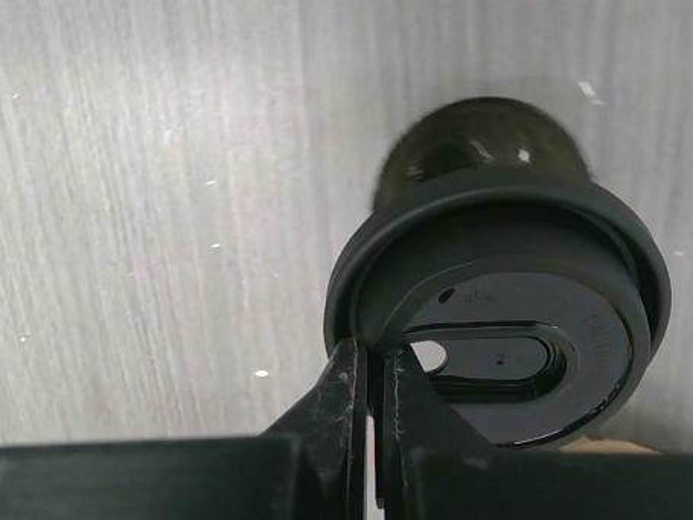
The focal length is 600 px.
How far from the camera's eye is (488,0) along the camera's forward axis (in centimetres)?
29.5

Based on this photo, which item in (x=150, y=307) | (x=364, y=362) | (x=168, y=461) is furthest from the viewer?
(x=150, y=307)

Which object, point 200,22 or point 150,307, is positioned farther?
point 150,307

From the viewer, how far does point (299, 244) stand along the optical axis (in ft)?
1.093

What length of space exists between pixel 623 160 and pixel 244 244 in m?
0.213

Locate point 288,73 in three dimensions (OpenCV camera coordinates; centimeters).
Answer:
(-2.9, -9.4, 30.7)

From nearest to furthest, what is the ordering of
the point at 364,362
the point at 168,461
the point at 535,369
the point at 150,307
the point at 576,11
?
the point at 168,461 → the point at 364,362 → the point at 535,369 → the point at 576,11 → the point at 150,307

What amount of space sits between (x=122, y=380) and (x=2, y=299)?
78 mm

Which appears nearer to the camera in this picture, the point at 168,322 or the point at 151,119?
the point at 151,119

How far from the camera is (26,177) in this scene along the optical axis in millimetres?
324

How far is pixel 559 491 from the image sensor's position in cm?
3.2

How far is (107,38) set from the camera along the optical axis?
30.3 centimetres

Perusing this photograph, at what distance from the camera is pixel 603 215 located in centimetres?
12.6

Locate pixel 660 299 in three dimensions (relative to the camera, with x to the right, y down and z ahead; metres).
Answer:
(0.077, 0.010, 0.140)

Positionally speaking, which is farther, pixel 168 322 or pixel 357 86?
pixel 168 322

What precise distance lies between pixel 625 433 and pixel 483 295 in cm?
30.1

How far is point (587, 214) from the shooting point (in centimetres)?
12.8

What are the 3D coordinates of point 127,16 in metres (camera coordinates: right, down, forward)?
(-0.106, -0.118, 0.300)

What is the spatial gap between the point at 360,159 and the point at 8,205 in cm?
18.7

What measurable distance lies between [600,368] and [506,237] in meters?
0.045

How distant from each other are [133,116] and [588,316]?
0.259 m

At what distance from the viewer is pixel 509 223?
12.6 cm

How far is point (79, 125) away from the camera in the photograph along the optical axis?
0.316 meters
